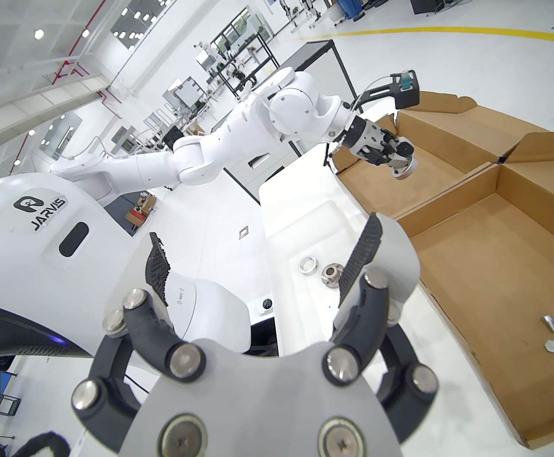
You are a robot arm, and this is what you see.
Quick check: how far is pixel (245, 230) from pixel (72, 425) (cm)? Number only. 269.4
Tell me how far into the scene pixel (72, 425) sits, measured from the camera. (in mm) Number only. 1884
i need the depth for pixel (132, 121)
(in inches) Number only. 227.2
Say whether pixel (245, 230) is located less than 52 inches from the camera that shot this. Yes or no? no
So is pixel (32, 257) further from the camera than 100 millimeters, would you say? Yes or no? yes
